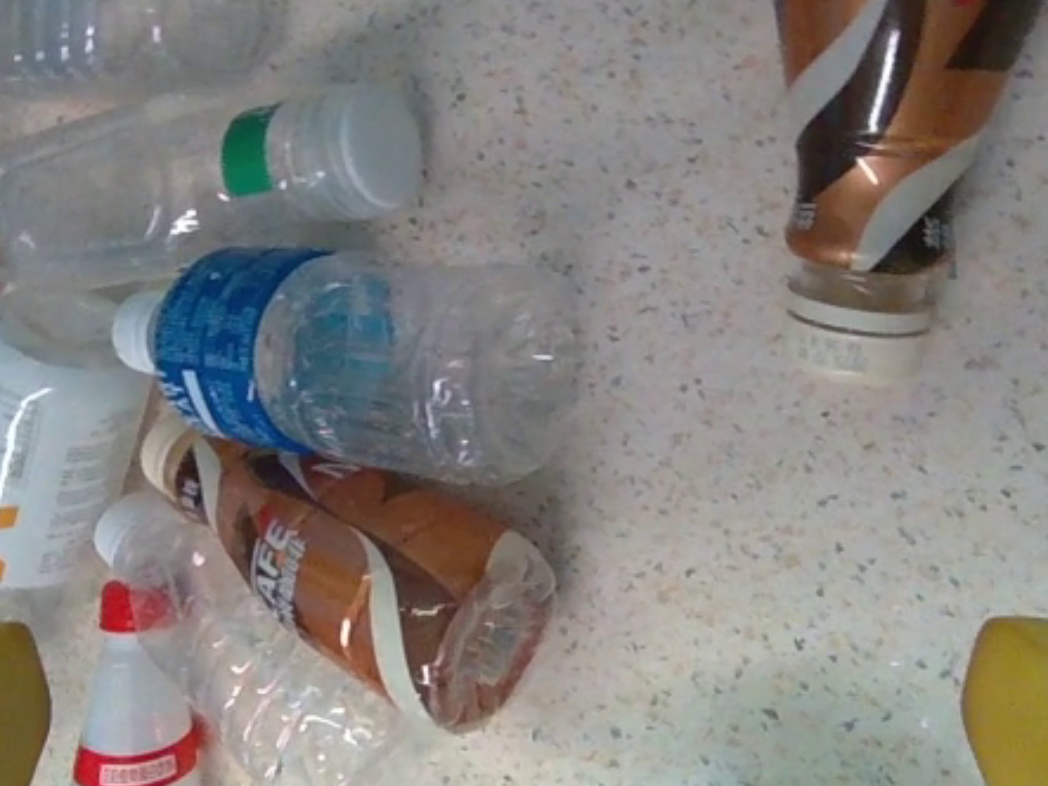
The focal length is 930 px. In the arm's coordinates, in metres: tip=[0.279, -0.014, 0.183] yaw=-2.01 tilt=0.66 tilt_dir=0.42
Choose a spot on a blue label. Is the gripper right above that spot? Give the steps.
Blue label: at (214, 308)
Going straight down, the gripper lands at: (838, 426)
Offset right in the picture ≈ -0.165 m
Offset up in the picture ≈ 0.032 m
Picture right, in the arm's axes = (cos(yaw), sin(yaw)) = (cos(-2.01), sin(-2.01)) = (-0.425, -0.905)
Picture up, in the arm's axes = (-sin(yaw), cos(yaw)) = (0.905, -0.425)
Move = offset right · picture right + offset up · picture up = -0.165 · (-0.425, -0.905) + 0.032 · (0.905, -0.425) = (0.099, 0.136) m
Goal = tip + move = (0.279, -0.014) + (0.099, 0.136) = (0.378, 0.122) m
Distance to move = √(0.099² + 0.136²) = 0.168 m
Lined up (within 0.02 m)? 0.168 ≥ 0.02, so no
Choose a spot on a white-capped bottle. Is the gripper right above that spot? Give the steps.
White-capped bottle: at (204, 178)
Going straight down, the gripper lands at: (838, 426)
Offset right in the picture ≈ -0.180 m
Offset up in the picture ≈ 0.072 m
Picture right, in the arm's axes = (cos(yaw), sin(yaw)) = (cos(-2.01), sin(-2.01)) = (-0.425, -0.905)
Picture up, in the arm's axes = (-sin(yaw), cos(yaw)) = (0.905, -0.425)
Move = offset right · picture right + offset up · picture up = -0.180 · (-0.425, -0.905) + 0.072 · (0.905, -0.425) = (0.142, 0.132) m
Goal = tip + move = (0.279, -0.014) + (0.142, 0.132) = (0.421, 0.118) m
Distance to move = √(0.142² + 0.132²) = 0.194 m
Lined up (within 0.02 m)? 0.194 ≥ 0.02, so no
